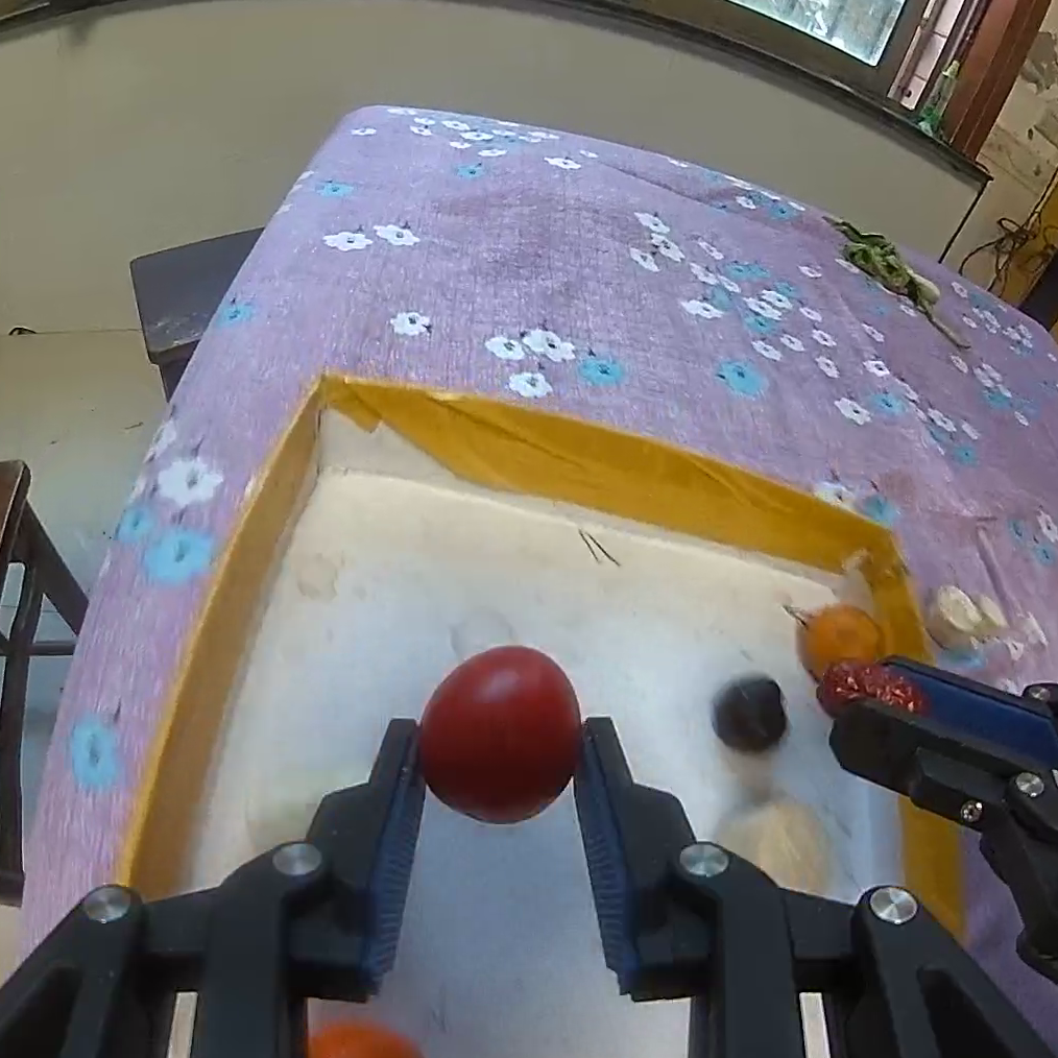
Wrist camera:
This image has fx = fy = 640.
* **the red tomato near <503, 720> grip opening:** 2.8 cm.
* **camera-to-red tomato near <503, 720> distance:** 10.4 cm.
